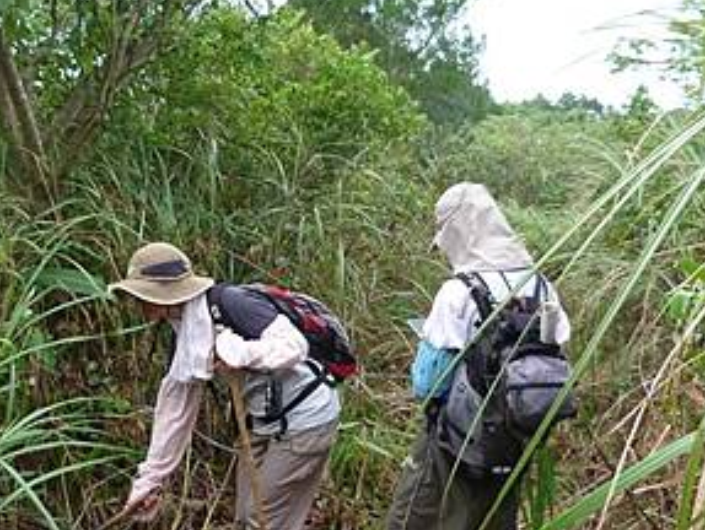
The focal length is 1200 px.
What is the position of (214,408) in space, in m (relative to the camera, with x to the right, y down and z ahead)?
(-0.55, 0.58, 4.81)

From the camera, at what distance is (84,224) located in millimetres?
4850

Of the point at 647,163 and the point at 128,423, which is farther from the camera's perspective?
the point at 128,423

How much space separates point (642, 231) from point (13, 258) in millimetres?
2265

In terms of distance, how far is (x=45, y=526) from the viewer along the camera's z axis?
375 centimetres

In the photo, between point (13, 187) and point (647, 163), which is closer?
point (647, 163)

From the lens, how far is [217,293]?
3.96 metres

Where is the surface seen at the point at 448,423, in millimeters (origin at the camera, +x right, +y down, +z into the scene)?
(259, 436, 3379)

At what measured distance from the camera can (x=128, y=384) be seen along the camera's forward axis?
457cm

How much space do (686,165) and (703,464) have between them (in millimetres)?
1347

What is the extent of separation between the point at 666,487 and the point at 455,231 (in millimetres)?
908

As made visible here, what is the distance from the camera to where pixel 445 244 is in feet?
11.5

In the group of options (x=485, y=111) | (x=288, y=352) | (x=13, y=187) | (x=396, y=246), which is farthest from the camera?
(x=485, y=111)

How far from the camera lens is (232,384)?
386cm

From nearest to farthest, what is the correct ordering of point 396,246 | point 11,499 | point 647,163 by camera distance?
point 647,163 < point 11,499 < point 396,246

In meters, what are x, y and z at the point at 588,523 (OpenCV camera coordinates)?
(0.63, 0.70, 3.35)

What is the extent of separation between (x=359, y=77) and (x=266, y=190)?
94 cm

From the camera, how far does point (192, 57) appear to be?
221 inches

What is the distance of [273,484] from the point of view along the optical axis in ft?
13.1

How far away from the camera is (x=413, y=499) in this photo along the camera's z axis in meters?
3.45

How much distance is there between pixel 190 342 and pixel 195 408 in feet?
0.72

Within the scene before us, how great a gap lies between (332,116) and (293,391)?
2642 mm

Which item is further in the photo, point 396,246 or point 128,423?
point 396,246
